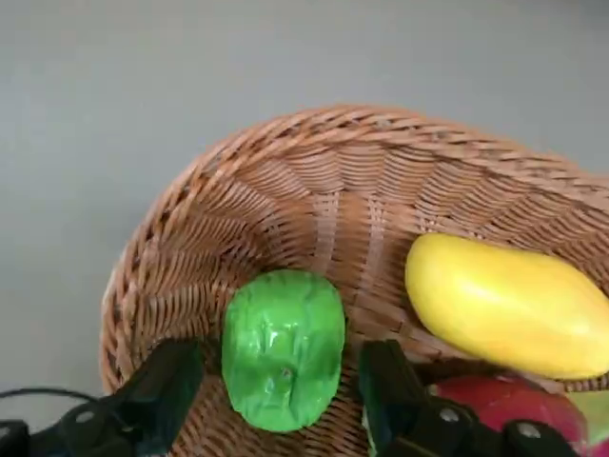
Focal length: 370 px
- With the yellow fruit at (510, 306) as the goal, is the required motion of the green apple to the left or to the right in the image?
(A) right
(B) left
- A
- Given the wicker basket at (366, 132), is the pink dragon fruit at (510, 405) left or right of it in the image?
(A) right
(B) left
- A
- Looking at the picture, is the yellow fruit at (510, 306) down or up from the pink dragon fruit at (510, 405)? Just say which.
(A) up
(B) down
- A
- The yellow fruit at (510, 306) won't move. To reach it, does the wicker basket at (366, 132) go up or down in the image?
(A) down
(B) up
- A
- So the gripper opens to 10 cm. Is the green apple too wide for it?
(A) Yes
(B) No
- B
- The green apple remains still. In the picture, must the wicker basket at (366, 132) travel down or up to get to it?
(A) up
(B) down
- B
